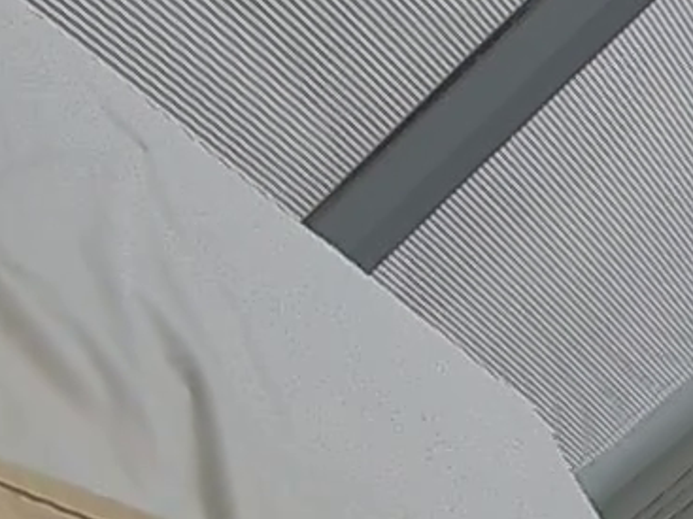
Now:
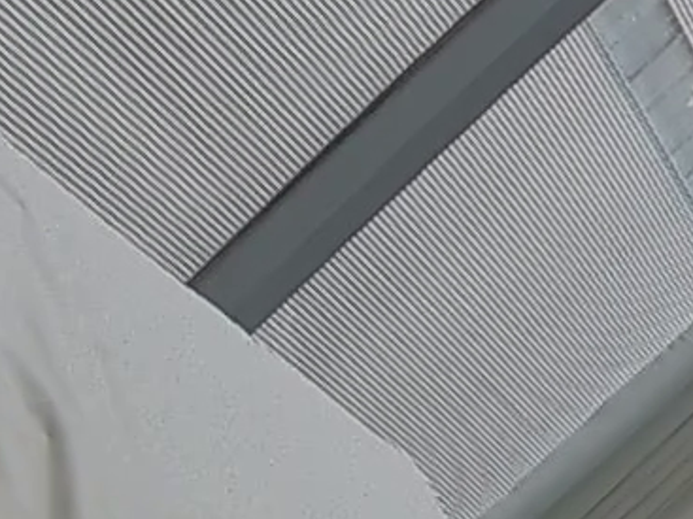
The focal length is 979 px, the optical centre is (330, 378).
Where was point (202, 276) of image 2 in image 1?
[316, 220]
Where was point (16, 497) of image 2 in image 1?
[163, 457]
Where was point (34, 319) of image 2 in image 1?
[162, 271]
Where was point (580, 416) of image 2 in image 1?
out of view
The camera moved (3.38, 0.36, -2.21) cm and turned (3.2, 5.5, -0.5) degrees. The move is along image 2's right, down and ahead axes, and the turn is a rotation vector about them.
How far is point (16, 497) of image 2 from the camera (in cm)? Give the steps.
In image 1: (163, 457)
Lens distortion: too large to triangulate
Estimated depth ≈ 53.7 cm
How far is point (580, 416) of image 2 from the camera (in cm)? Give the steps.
In image 1: out of view, so can't triangulate
Estimated depth ≈ 216.0 cm
